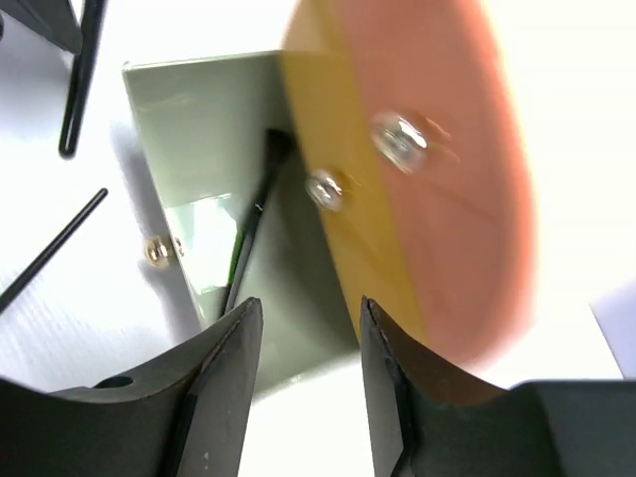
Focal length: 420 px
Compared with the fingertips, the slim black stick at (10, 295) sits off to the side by 0.216 m left.
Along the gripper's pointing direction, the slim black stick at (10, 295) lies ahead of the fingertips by 0.081 m.
